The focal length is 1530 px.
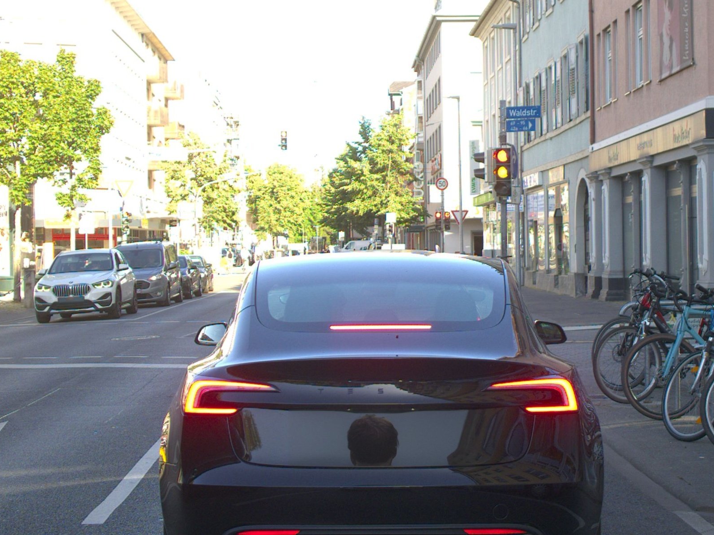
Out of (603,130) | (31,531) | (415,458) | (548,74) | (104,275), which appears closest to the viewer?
(415,458)

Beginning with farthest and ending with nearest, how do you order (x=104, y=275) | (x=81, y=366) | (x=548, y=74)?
1. (x=548, y=74)
2. (x=104, y=275)
3. (x=81, y=366)

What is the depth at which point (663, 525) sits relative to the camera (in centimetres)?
808

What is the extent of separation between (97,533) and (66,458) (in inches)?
121

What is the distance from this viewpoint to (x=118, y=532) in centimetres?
805

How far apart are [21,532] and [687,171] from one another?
84.8ft

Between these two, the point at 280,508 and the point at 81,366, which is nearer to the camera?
the point at 280,508

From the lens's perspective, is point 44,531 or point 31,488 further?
point 31,488

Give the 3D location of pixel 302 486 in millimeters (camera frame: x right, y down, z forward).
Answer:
(-203, 819, 5767)

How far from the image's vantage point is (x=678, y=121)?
3047 centimetres

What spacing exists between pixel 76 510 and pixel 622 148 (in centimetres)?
2953

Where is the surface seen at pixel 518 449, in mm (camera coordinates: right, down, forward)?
(614, 689, 5821)

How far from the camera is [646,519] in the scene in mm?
8329

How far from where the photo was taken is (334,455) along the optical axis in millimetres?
5741

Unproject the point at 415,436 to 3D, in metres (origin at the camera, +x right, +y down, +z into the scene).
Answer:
(0.22, 0.63, 5.74)

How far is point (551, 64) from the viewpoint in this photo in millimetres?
50290

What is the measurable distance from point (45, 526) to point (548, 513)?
3523 millimetres

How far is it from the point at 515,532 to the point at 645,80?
3003cm

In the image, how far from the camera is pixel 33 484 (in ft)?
31.9

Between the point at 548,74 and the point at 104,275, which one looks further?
the point at 548,74

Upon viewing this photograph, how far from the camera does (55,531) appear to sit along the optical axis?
26.8 ft

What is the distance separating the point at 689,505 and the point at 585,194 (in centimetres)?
3510

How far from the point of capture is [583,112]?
141 feet
